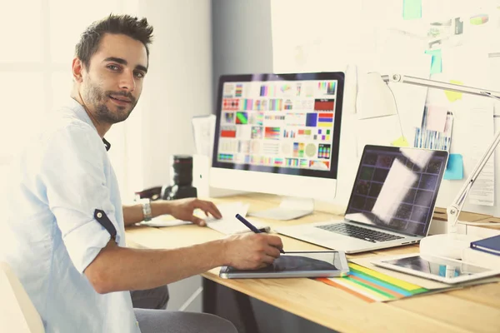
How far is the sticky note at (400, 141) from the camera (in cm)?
207.2
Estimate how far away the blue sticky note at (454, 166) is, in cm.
192.2
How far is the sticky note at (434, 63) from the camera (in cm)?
194.0
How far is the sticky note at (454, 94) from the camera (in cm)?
190.1
